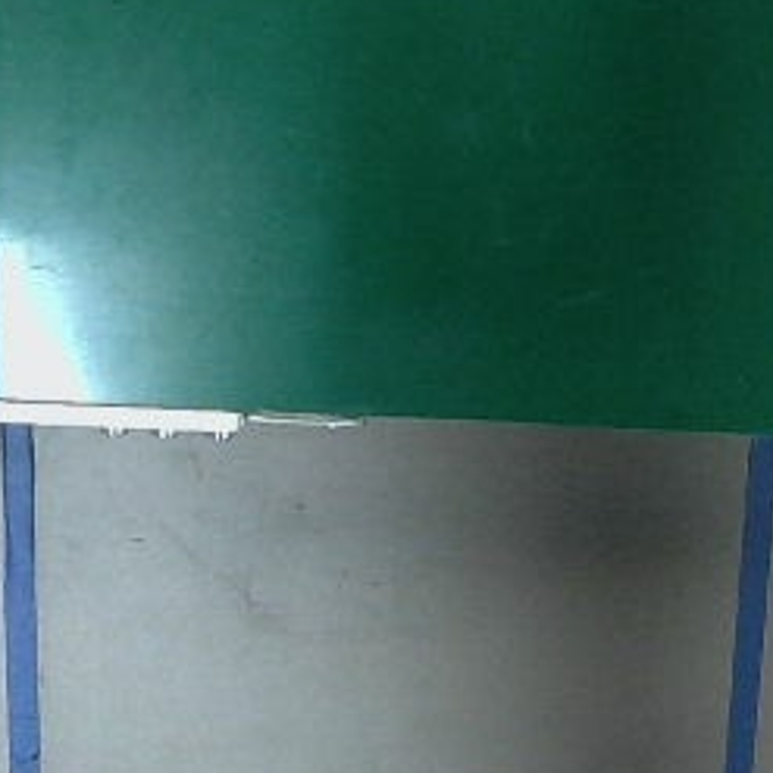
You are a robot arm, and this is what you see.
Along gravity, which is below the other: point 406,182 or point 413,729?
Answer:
It's point 413,729.
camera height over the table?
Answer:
It's 456 mm up.
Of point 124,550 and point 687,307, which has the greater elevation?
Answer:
Point 687,307 is higher.
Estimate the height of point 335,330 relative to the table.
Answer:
It's 72 mm up.
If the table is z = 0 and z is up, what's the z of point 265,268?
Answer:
Its height is 71 mm.
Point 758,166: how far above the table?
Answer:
Its height is 71 mm.
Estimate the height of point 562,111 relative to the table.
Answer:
It's 70 mm up.
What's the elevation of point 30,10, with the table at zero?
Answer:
It's 71 mm up.
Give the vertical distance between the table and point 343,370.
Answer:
Its height is 72 mm.
